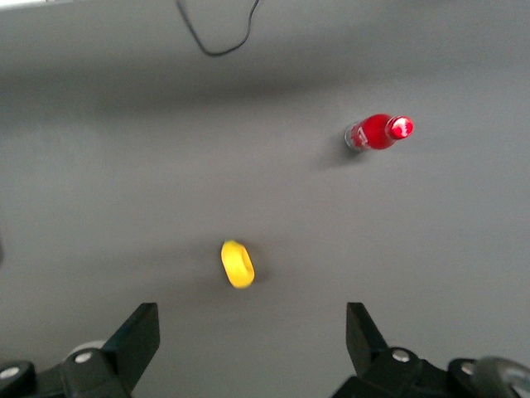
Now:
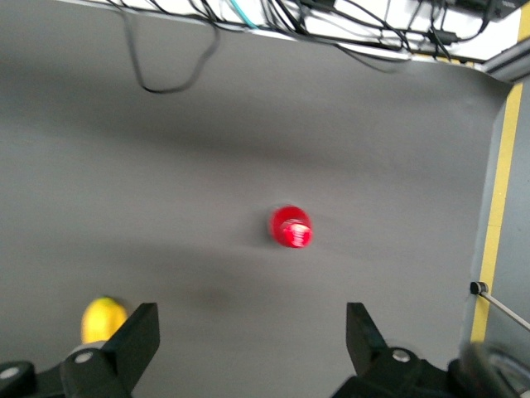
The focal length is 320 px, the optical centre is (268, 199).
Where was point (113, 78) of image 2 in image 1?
[178, 51]
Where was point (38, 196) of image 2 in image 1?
[146, 172]
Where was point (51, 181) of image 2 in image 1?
[153, 156]
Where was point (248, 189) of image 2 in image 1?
[321, 118]
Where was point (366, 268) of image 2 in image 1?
[437, 160]
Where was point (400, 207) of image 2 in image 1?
[456, 99]
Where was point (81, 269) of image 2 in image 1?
[199, 223]
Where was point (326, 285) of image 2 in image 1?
[406, 184]
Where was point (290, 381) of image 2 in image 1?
[393, 271]
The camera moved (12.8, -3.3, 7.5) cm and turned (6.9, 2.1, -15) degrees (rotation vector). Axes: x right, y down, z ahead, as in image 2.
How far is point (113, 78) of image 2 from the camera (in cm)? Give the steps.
In image 1: (178, 51)
Lens distortion: small
With the camera's turn undone = (178, 51) rotated by (-6.9, -2.1, 15) degrees = (205, 76)
Disparity in x = 205 - 113 = 92 px
Pixels from centre = 205 - 268 = -63 px
Depth = (focal length · move right - pixels from centre · move ahead) / disparity = (320 · 12.8 - (-63) · 7.5) / 92 = (4096 - (-472.5)) / 92 = 4568.5 / 92 = 49.7 cm
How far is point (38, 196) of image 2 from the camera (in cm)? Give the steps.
In image 1: (146, 172)
Lens distortion: small
With the camera's turn undone = (146, 172) rotated by (-6.9, -2.1, 15) degrees = (140, 178)
Disparity in x = 140 - 38 = 102 px
Pixels from centre = 140 - 268 = -128 px
Depth = (focal length · move right - pixels from centre · move ahead) / disparity = (320 · 12.8 - (-128) · 7.5) / 102 = (4096 - (-960)) / 102 = 5056 / 102 = 49.6 cm
